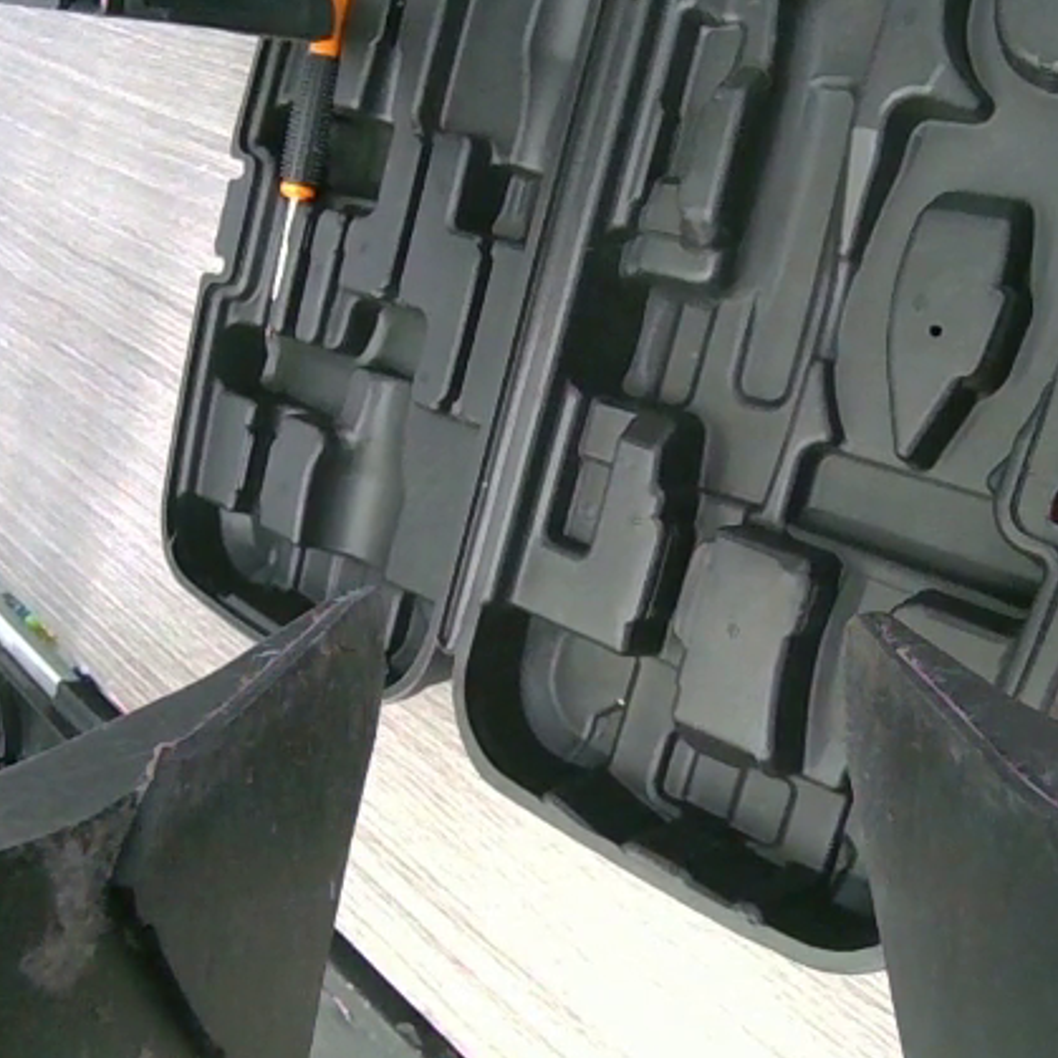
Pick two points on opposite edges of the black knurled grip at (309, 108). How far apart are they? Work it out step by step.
True size ≈ 4.2 cm
Endpoints: (301, 183), (316, 53)
Apparent size = √((316 - 301)² + (183 - 53)²) = 131 px
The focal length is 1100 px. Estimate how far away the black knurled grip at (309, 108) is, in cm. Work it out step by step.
Distance from the camera = focal length · true size / apparent size = 1100 · 4.2 / 131 = 35.3 cm
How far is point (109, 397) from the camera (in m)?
0.468
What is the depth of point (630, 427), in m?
0.278
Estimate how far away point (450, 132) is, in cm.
32.7
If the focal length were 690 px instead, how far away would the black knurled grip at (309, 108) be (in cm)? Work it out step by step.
Distance from the camera = focal length · true size / apparent size = 690 · 4.2 / 131 = 22.1 cm
